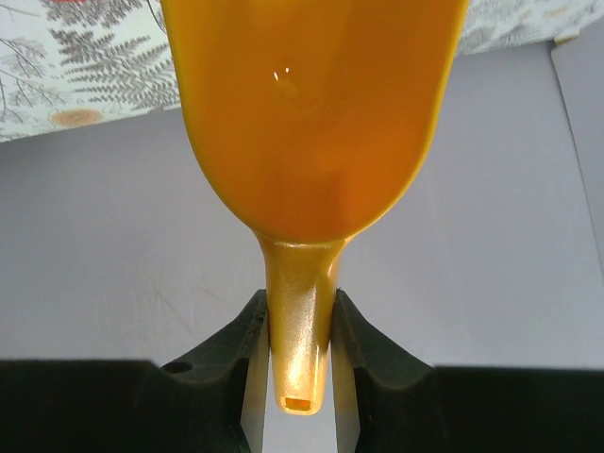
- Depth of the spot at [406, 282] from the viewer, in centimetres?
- approximately 48.0cm
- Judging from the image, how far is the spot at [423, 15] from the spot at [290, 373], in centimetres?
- approximately 10.9cm
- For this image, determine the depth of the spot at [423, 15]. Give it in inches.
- approximately 2.9in
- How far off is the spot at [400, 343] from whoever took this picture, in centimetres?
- approximately 7.7cm
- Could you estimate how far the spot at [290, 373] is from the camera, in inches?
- approximately 5.0in
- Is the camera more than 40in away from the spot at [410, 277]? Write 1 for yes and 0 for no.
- 0
